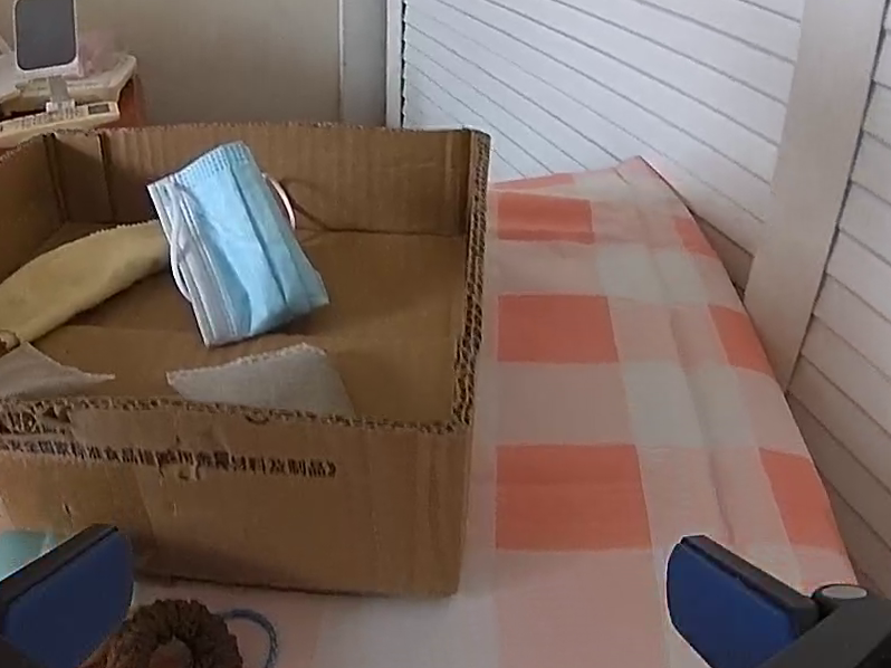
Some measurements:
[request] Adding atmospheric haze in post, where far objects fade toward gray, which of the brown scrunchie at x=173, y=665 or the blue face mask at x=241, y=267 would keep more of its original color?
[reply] the brown scrunchie
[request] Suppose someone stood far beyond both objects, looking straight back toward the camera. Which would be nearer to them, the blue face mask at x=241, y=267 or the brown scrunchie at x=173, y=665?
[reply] the blue face mask
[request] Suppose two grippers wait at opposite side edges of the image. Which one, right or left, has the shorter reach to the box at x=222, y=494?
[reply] left
